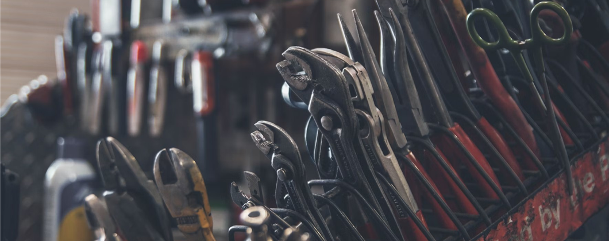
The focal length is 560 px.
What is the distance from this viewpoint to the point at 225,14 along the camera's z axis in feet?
4.98

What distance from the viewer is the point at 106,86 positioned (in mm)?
1626

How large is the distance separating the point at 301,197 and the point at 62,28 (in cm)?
188

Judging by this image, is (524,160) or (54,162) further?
(54,162)

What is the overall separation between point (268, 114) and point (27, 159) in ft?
2.09

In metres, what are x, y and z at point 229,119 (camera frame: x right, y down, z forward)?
(-0.23, 0.00, 1.68)

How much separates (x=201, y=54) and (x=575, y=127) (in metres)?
0.99

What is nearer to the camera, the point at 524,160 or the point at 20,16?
the point at 524,160

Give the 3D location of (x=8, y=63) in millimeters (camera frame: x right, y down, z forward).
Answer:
(-1042, -200, 1965)

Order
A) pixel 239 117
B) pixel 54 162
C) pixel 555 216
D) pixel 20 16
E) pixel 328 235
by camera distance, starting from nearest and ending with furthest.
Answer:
pixel 328 235
pixel 555 216
pixel 54 162
pixel 239 117
pixel 20 16

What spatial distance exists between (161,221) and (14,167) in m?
1.08

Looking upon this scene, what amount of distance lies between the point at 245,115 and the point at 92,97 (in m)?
0.44

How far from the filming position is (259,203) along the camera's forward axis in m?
0.49

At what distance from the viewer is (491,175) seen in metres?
0.61

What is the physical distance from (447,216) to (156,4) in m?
1.48

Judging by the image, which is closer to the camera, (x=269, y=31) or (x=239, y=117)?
(x=269, y=31)

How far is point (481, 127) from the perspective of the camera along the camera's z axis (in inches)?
24.5

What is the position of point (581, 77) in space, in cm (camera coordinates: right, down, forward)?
(36, -6, 73)

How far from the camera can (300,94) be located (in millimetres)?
531

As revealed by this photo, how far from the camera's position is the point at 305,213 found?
50 centimetres

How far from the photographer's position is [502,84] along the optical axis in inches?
25.8

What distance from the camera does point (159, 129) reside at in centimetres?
155

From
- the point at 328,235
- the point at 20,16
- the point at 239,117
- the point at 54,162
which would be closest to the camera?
the point at 328,235
